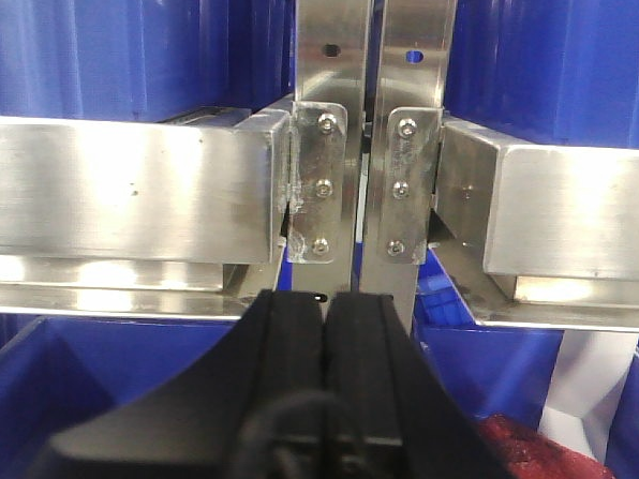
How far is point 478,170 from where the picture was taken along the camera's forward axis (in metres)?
0.287

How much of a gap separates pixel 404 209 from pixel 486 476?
337 mm

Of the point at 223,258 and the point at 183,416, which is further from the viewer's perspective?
the point at 223,258

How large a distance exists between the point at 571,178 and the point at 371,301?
0.187 m

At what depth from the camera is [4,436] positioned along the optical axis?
0.752 metres

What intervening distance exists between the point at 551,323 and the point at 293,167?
19.0 centimetres

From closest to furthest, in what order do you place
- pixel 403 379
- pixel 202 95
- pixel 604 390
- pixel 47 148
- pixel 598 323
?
pixel 403 379 → pixel 47 148 → pixel 598 323 → pixel 202 95 → pixel 604 390

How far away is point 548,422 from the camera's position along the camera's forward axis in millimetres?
958

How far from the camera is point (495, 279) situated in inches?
13.18

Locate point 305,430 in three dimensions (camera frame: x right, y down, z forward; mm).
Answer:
(-2, 26, 75)

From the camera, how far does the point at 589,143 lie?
0.342m

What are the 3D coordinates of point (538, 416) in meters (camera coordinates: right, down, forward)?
(0.394, 0.317, 0.979)

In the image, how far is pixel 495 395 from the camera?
0.969 meters

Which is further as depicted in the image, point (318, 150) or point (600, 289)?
point (318, 150)

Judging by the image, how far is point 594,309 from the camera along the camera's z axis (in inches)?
12.14

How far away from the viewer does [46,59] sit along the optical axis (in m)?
0.291

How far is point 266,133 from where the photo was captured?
24.2 cm

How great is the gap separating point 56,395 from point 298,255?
686mm

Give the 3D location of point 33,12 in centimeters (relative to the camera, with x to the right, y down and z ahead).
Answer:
(-14.6, -11.6, 26.5)

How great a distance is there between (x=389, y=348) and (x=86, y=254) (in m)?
0.209

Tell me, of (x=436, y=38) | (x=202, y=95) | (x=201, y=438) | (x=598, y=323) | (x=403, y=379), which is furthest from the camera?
(x=202, y=95)

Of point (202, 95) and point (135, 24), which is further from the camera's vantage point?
point (202, 95)

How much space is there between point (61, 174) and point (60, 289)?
2.94 inches
